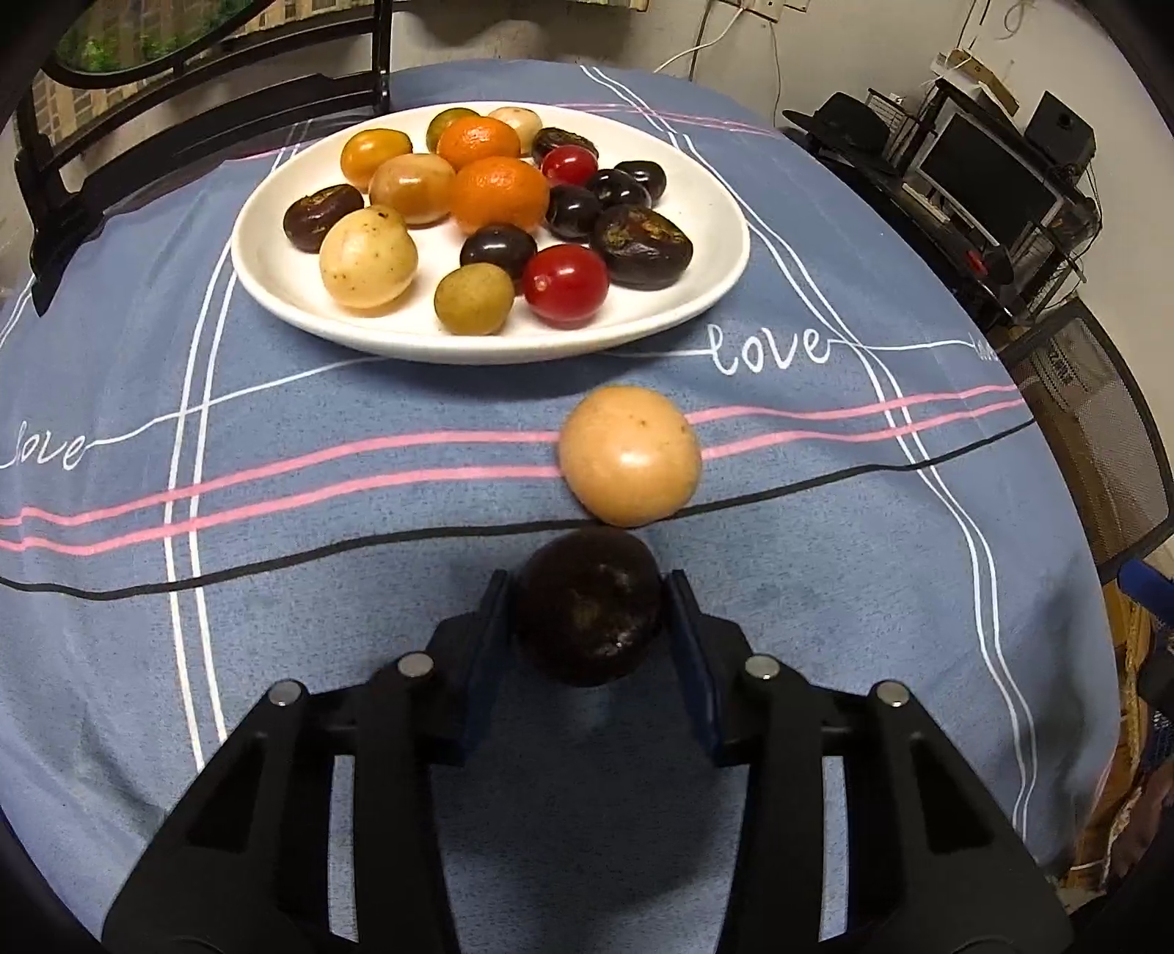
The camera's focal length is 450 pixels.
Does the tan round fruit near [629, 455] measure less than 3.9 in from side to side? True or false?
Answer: True
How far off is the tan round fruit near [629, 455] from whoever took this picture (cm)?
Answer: 12.6 cm
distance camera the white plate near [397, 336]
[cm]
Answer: 11.7 cm
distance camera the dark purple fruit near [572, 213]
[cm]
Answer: 18.5 cm
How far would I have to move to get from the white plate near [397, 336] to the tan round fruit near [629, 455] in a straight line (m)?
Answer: 0.075 m
